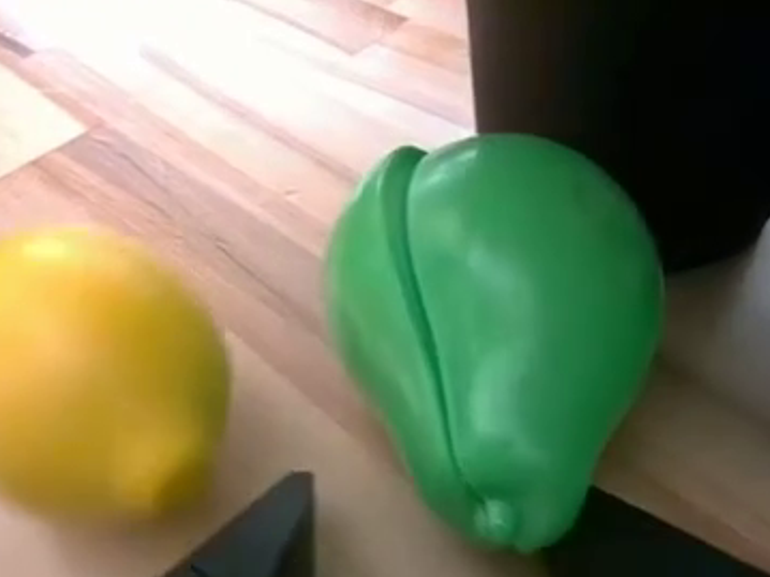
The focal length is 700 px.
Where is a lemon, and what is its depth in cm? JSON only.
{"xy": [73, 376], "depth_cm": 9.2}
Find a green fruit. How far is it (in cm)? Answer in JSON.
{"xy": [494, 335], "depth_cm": 8.4}
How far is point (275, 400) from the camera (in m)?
0.13
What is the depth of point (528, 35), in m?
0.11
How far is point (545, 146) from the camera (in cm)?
9.8
